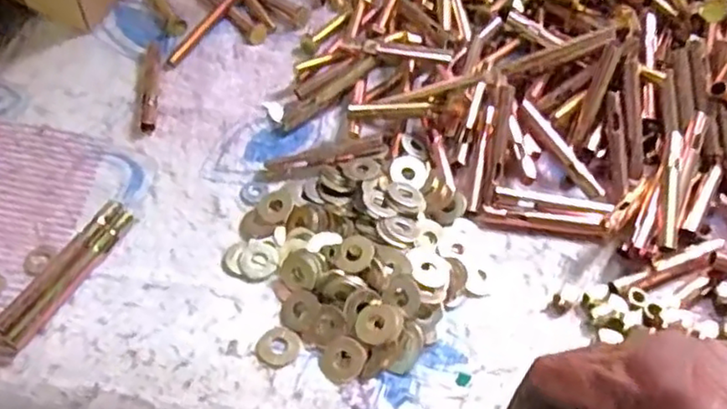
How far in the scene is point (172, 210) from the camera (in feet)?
1.464

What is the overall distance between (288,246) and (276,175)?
65 millimetres

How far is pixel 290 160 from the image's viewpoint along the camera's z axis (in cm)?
46.6

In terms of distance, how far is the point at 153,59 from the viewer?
0.514 meters

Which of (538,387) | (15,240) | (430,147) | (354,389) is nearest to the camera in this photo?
(538,387)

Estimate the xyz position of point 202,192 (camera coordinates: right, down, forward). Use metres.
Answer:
(-0.111, -0.008, 0.456)

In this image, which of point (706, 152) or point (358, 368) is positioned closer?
point (358, 368)

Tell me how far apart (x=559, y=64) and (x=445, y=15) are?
0.335ft

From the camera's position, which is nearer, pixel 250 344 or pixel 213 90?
pixel 250 344

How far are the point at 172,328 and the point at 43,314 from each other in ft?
0.250

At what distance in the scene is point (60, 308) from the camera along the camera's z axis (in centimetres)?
39.6

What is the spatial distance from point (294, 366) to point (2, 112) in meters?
0.287

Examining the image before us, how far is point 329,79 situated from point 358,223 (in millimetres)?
132

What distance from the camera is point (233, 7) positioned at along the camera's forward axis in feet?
1.773

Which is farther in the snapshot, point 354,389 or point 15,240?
point 15,240

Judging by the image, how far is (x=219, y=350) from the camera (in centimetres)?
38.7

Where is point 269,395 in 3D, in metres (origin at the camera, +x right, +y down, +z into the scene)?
(-0.053, 0.107, 0.373)

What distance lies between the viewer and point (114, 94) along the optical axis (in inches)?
19.49

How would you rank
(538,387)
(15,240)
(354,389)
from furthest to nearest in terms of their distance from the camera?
(15,240), (354,389), (538,387)

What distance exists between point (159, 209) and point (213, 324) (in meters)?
0.096

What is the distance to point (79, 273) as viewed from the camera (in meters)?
0.409

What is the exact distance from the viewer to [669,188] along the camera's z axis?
0.430 meters

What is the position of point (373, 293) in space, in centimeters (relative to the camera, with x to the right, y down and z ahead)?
(0.6, 5.3, 39.4)
